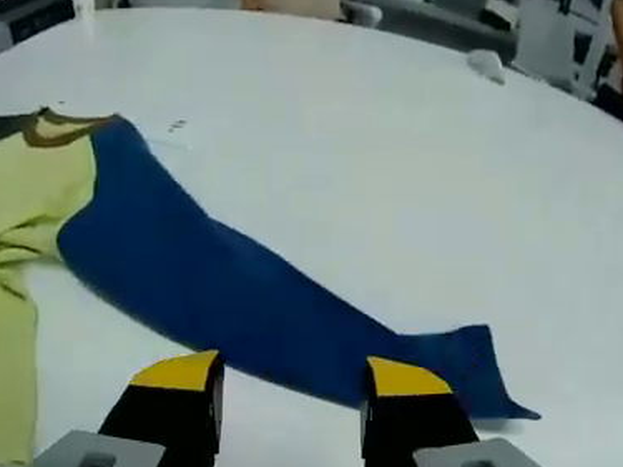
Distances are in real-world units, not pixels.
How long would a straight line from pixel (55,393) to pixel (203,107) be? Just about 33.5 centimetres.
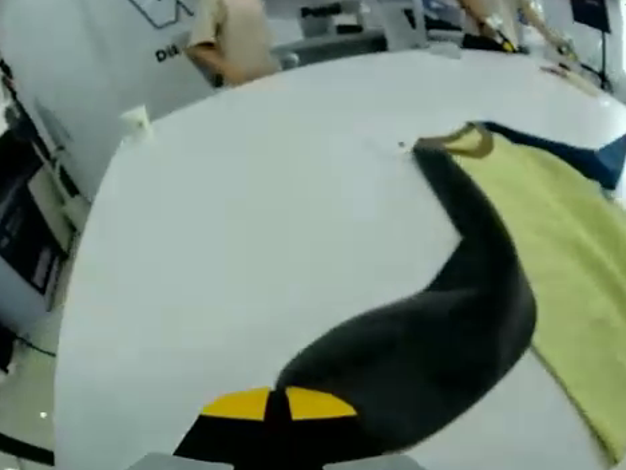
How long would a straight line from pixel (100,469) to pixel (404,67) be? Just about 95.3 centimetres.
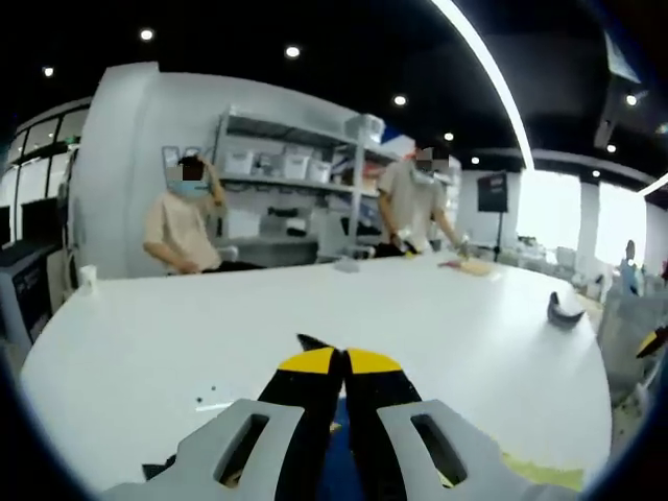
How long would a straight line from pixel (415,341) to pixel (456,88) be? Just about 358.4 centimetres.
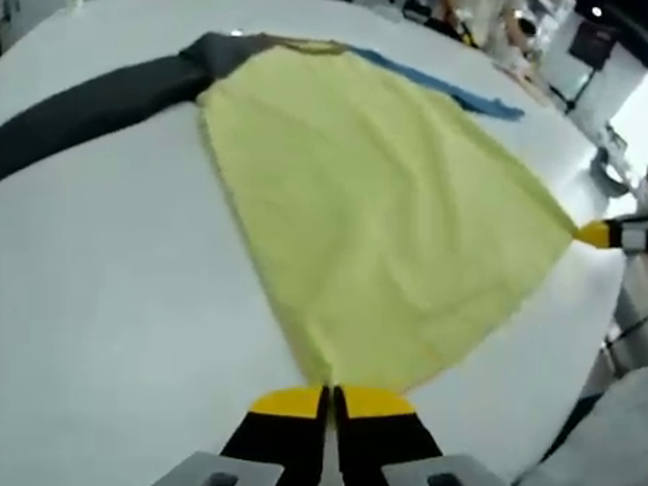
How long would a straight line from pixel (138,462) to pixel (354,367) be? Just about 11.5 centimetres.
